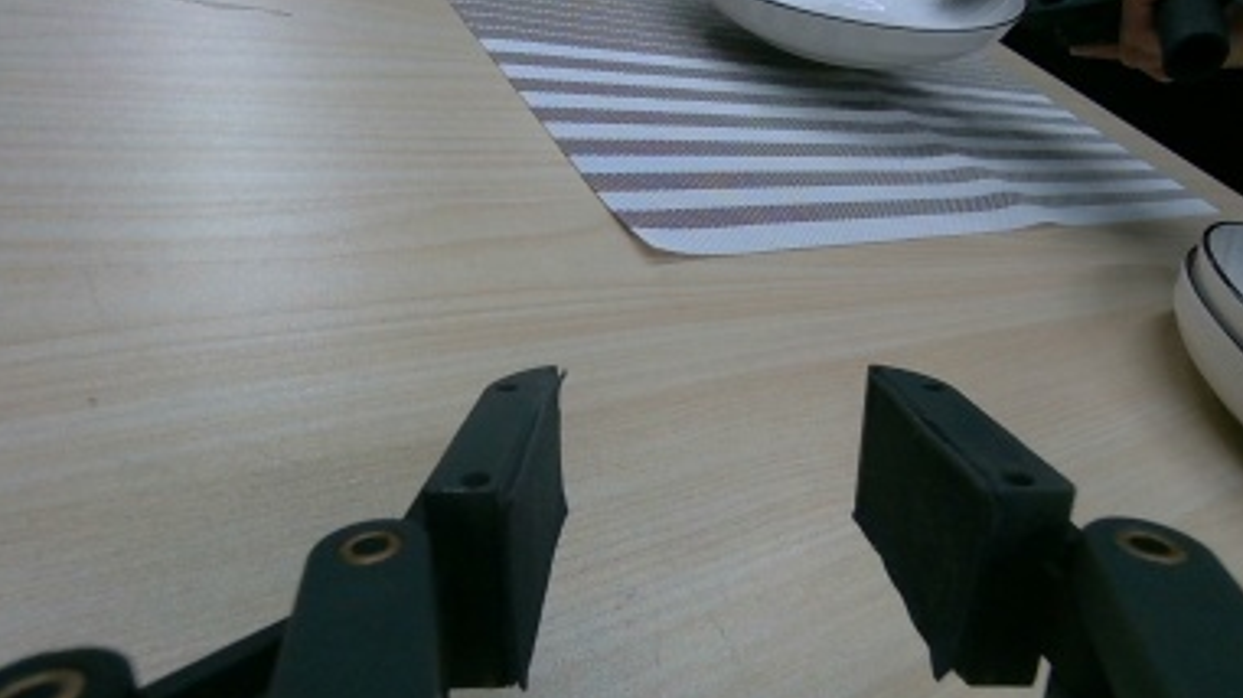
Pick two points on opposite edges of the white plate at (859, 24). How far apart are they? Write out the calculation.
Actual size ≈ 13.9 cm
Opposite edges: (738, 26), (1012, 26)
Apparent size = 1012 - 738 = 274 px
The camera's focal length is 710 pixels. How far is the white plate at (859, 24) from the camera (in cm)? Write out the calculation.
Depth = focal length · actual size / apparent size = 710 · 13.9 / 274 = 36.0 cm
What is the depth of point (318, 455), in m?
0.139
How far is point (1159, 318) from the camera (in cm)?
31.1
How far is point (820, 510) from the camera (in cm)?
17.0
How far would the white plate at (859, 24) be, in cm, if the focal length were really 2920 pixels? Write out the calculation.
Depth = focal length · actual size / apparent size = 2920 · 13.9 / 274 = 148.1 cm
